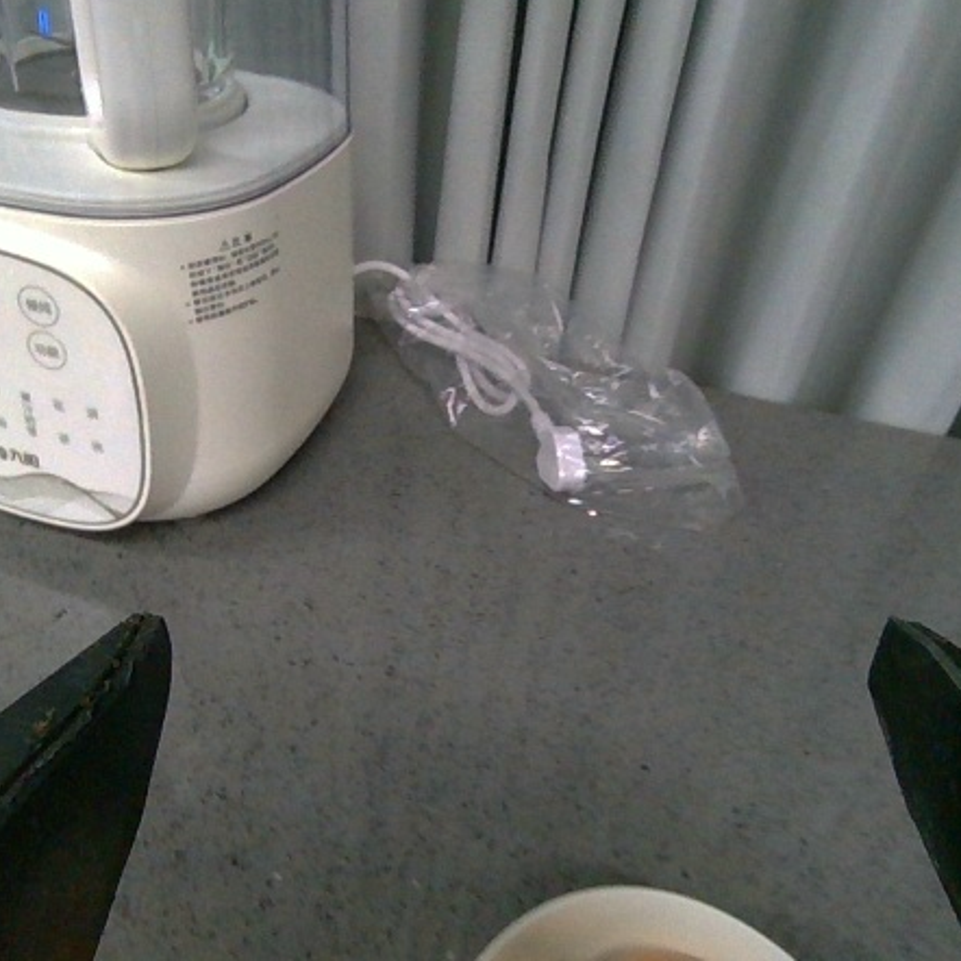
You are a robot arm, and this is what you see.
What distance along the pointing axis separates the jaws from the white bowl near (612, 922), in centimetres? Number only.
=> 7.1
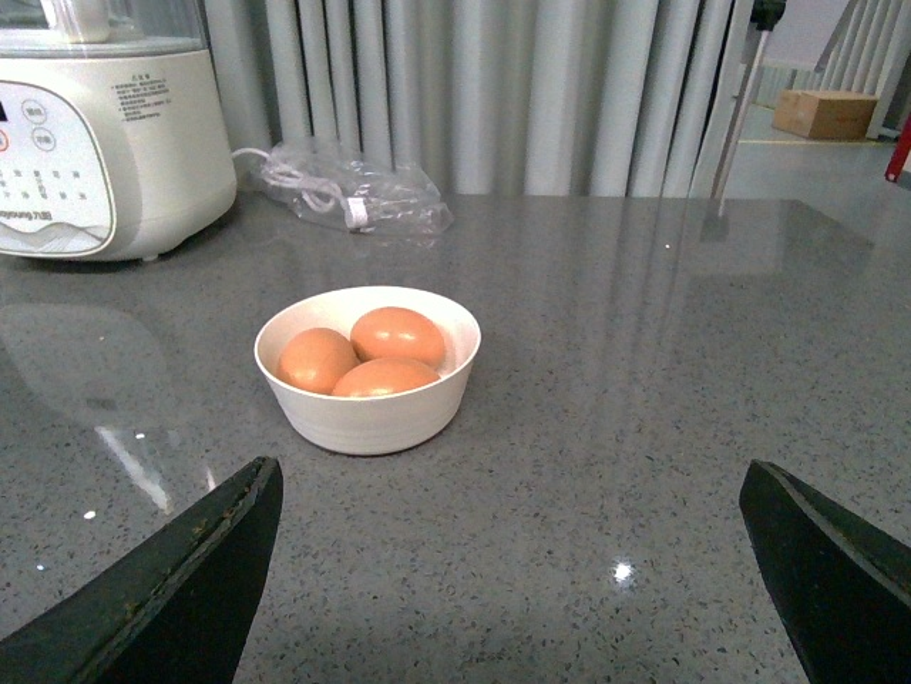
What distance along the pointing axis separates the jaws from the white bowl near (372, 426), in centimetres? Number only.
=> 14.0
